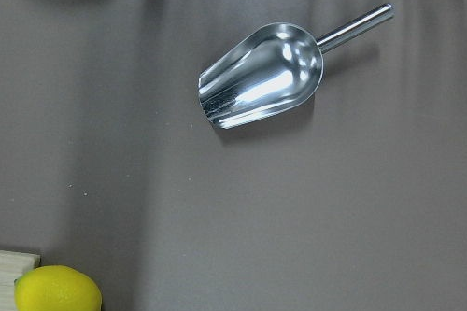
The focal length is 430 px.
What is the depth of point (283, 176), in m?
0.511
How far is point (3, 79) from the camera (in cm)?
49.6
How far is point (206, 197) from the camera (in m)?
0.502
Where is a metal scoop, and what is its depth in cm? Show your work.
Position in the image: (270, 73)
Opposite edges: (271, 24), (317, 85)
Size in the image = √((317 − 271)² + (85 − 24)²) = 76 px
Real size ≈ 8.6 cm
Depth = focal length × real size / size in the image = 430 × 8.6 / 76 = 48.7 cm
